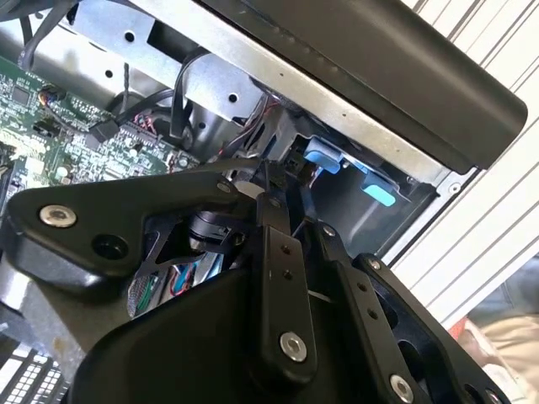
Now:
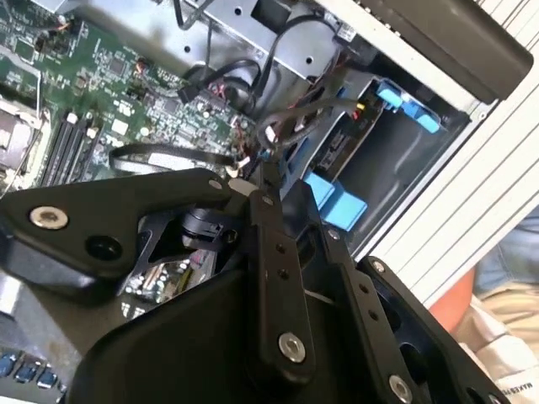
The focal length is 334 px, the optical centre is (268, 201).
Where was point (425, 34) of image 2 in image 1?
[360, 81]
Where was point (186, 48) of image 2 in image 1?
[107, 72]
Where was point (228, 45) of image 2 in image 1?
hidden
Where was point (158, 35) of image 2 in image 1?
[71, 57]
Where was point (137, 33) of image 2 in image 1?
[44, 55]
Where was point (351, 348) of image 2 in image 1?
on the gripper
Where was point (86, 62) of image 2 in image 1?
out of view
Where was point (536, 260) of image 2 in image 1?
out of view
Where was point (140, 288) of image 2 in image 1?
hidden
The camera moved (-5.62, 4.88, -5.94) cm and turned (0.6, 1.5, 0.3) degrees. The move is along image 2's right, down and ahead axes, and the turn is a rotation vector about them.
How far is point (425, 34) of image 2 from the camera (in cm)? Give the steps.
In image 1: (360, 81)
Lens distortion: small
Without the rotation = (360, 81) rotated by (-0.6, -1.5, -0.3) degrees = (350, 85)
Disparity in x = 350 - 425 = -75 px
Pixels from centre = 350 - 268 = 82 px
Depth = (focal length * move right - pixels from centre * move ahead) / disparity = (334 * (-5.62) - 82 * (-5.94)) / (-75) = (-1877.08 - (-487.08)) / (-75) = -1390 / (-75) = 18.5 cm
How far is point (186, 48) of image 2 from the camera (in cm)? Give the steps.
In image 1: (107, 72)
Lens distortion: small
Without the rotation = (107, 72) rotated by (-0.6, -1.5, -0.3) degrees = (96, 75)
Disparity in x = 96 - 186 = -90 px
Pixels from centre = 96 - 268 = -172 px
Depth = (focal length * move right - pixels from centre * move ahead) / disparity = (334 * (-5.62) - (-172) * (-5.94)) / (-90) = (-1877.08 - 1021.68) / (-90) = -2898.76 / (-90) = 32.2 cm
